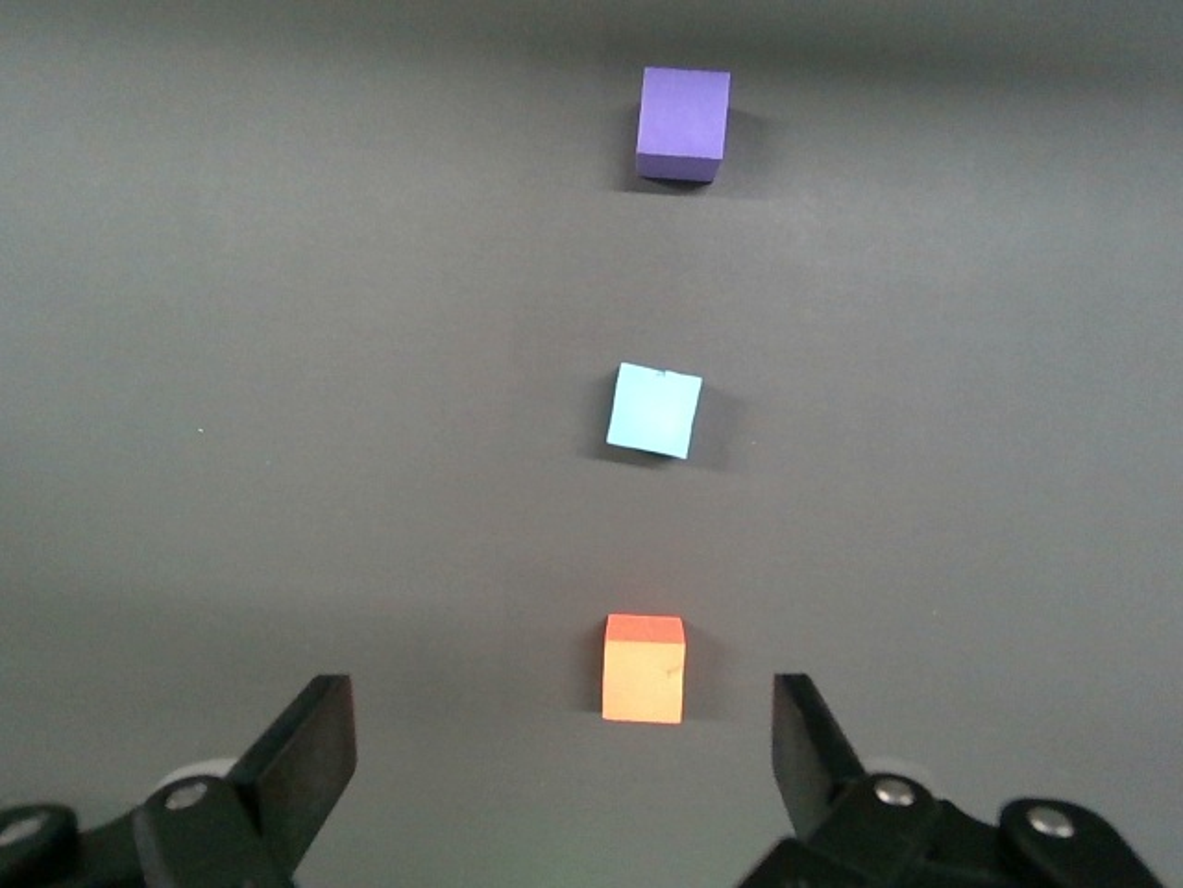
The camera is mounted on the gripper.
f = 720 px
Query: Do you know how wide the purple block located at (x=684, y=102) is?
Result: 61 mm
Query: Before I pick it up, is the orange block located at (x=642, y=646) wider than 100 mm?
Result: No
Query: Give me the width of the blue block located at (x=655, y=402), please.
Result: 59 mm
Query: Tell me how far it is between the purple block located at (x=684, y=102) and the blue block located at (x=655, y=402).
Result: 215 mm
